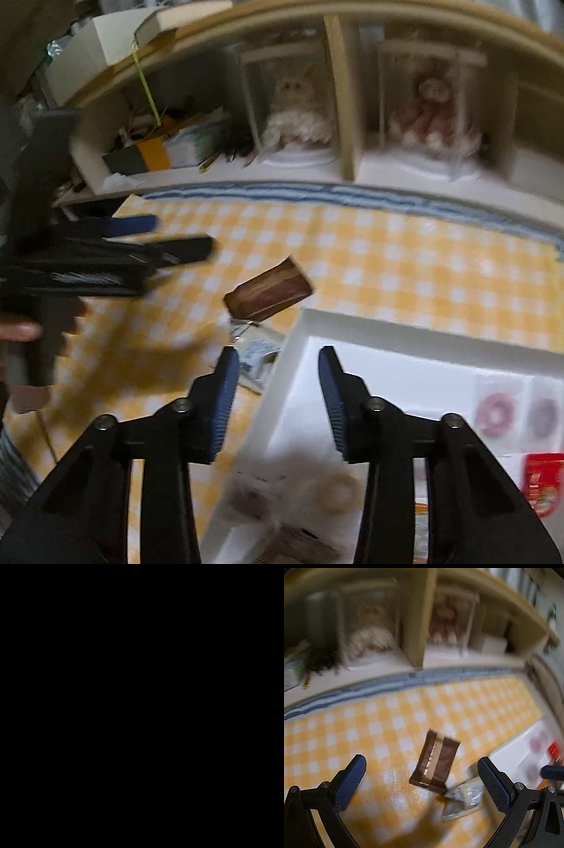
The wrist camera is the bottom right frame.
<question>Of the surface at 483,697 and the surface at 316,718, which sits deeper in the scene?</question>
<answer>surface at 483,697</answer>
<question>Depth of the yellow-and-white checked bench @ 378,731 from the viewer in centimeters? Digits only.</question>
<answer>21.3</answer>
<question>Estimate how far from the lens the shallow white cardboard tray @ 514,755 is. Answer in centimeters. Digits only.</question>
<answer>19.6</answer>
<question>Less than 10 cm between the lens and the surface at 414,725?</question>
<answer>no</answer>
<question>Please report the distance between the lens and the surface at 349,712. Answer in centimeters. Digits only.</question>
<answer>23.1</answer>
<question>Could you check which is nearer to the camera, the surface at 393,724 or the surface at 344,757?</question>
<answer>surface at 344,757</answer>
